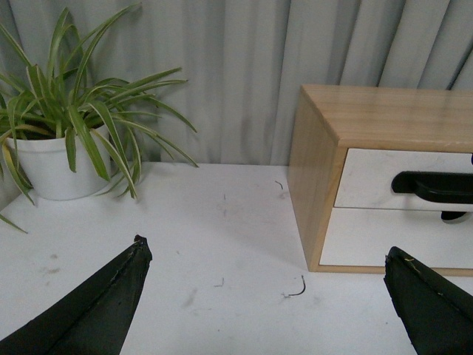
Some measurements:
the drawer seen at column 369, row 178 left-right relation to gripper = right
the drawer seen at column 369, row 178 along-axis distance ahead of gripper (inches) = 8.7
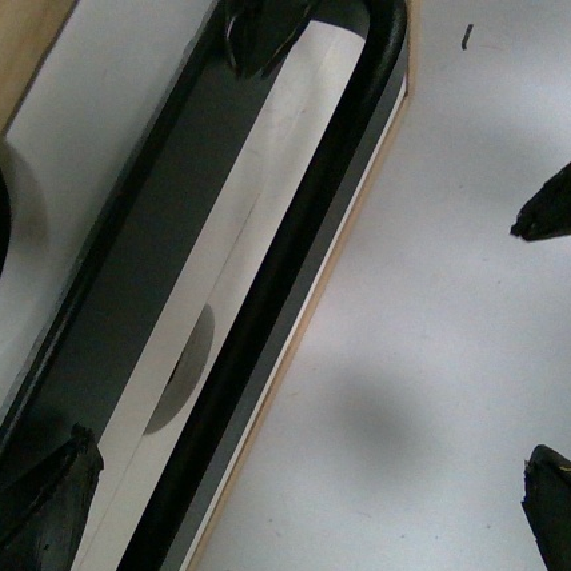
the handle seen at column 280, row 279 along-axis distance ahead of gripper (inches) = 0.5
